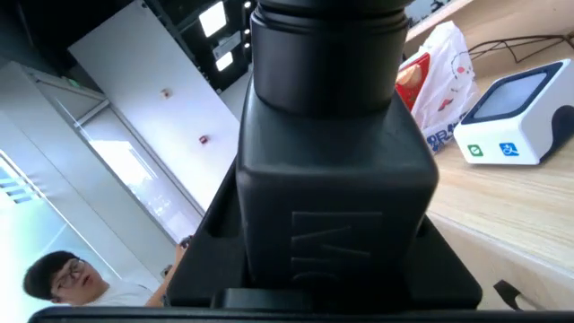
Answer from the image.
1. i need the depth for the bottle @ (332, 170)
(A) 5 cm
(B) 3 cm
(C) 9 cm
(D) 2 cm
A
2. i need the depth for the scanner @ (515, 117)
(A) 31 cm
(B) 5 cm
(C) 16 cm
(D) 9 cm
A
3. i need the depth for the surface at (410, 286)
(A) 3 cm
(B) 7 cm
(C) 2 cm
B
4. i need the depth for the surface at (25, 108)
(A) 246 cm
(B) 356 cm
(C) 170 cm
A
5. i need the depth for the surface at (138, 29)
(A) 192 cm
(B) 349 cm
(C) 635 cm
B
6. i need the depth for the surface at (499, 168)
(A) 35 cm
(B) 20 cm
A
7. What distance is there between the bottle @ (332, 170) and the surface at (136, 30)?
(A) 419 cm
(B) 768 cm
A
